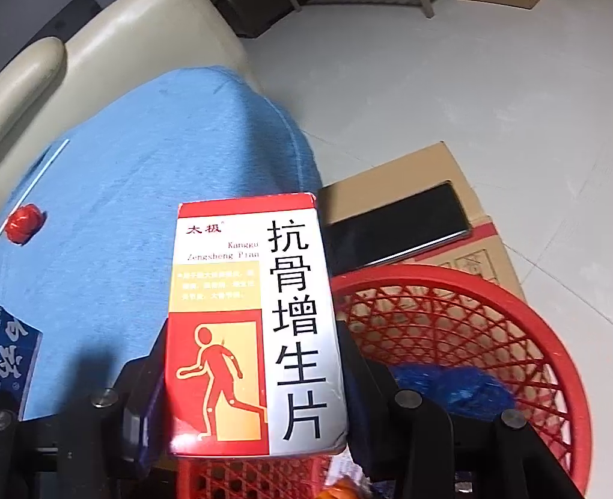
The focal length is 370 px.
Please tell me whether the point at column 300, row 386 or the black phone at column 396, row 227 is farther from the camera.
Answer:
The black phone at column 396, row 227.
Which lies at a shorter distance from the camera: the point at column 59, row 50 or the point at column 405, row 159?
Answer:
The point at column 405, row 159.
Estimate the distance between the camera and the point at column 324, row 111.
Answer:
About 1.38 meters.
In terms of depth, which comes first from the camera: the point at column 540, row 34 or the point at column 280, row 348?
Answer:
The point at column 280, row 348.
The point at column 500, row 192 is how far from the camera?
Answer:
About 0.84 meters.
